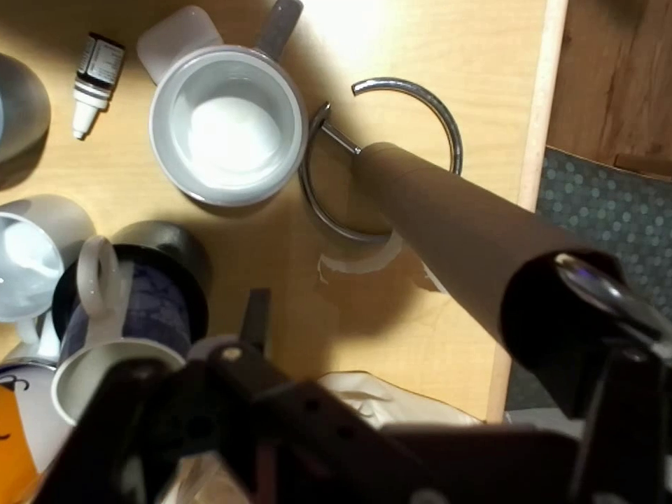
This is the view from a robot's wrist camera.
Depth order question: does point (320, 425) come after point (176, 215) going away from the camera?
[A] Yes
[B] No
[B] No
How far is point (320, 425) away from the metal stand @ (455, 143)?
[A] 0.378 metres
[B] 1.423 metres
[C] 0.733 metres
[A] 0.378 metres
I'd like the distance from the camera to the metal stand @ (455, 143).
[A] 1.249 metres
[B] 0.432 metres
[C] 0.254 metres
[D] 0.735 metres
[B] 0.432 metres
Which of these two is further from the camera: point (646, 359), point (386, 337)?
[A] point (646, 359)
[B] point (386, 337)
[B] point (386, 337)
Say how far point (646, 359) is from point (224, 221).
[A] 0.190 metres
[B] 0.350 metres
[B] 0.350 metres
